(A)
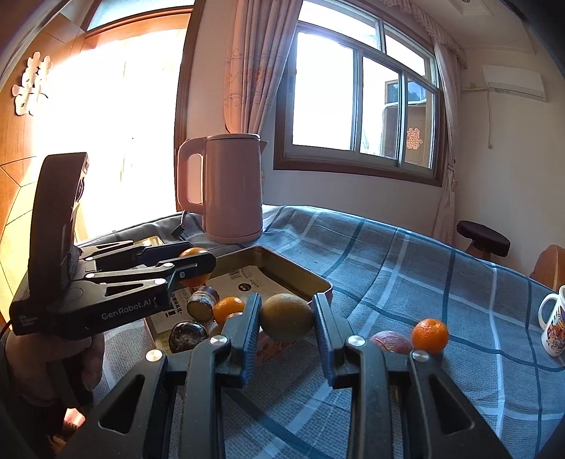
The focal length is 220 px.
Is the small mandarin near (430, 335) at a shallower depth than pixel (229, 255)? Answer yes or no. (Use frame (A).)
yes
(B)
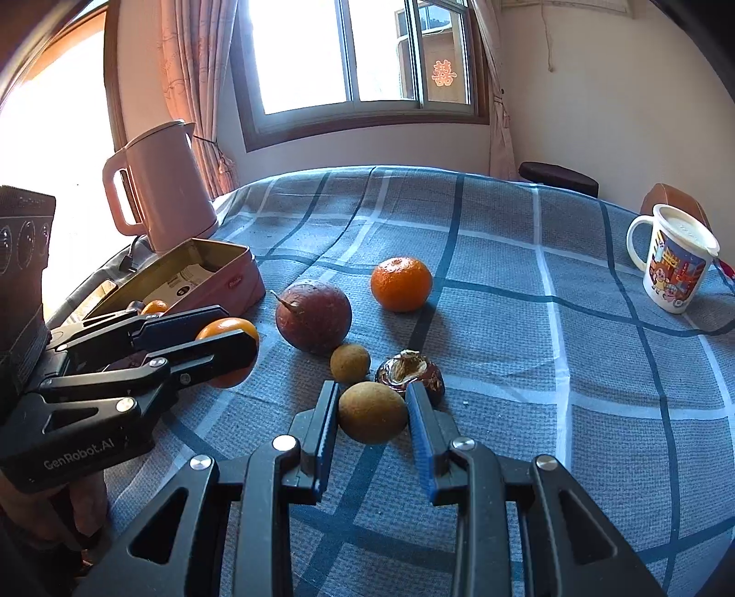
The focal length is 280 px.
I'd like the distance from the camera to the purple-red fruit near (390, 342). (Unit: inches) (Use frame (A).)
about 6.4 inches
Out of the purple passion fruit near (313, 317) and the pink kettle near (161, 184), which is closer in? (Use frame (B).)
the purple passion fruit
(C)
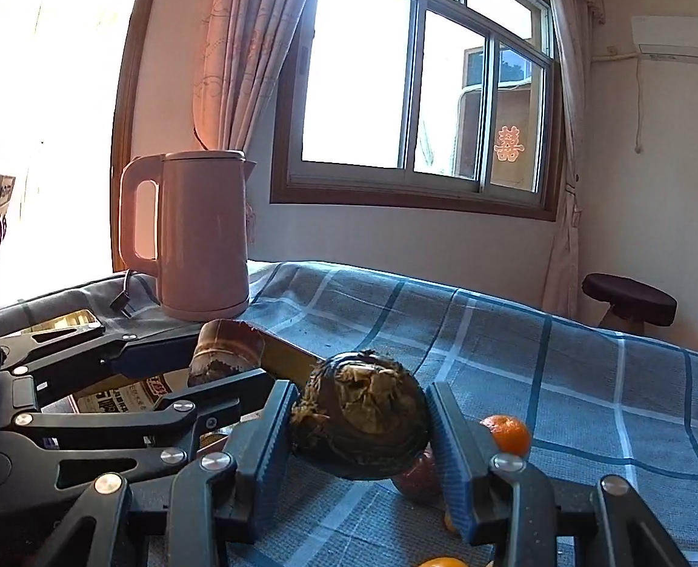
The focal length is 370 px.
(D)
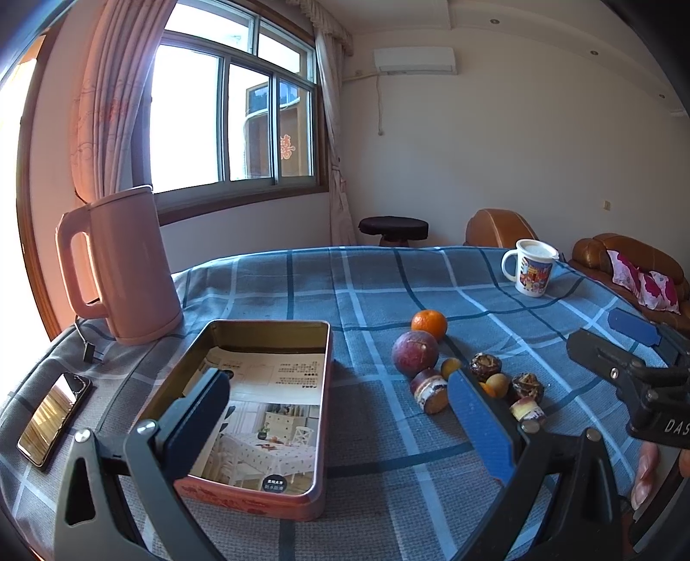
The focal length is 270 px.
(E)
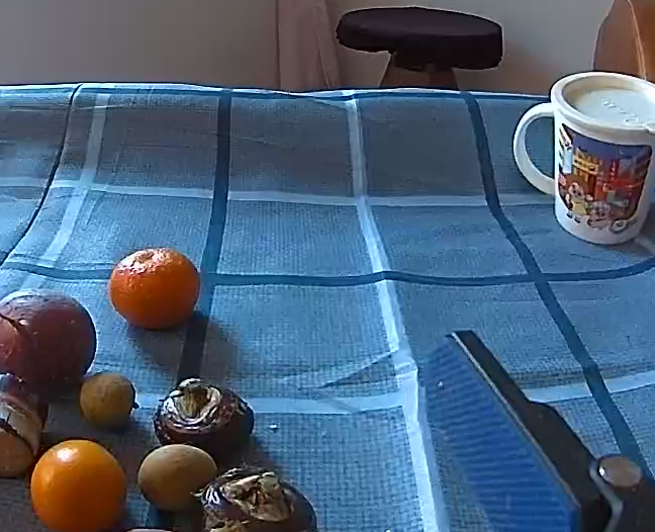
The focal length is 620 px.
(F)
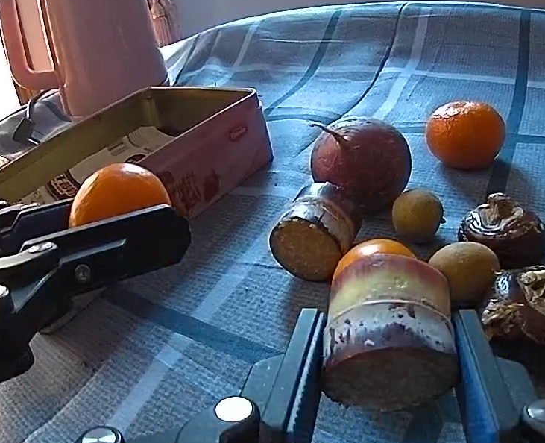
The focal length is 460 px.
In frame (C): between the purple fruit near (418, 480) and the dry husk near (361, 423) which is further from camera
the purple fruit
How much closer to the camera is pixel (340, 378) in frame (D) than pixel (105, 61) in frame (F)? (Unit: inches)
8.4 inches
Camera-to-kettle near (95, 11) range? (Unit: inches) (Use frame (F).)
about 18.1 inches
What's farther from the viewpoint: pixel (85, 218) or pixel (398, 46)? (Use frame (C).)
pixel (398, 46)
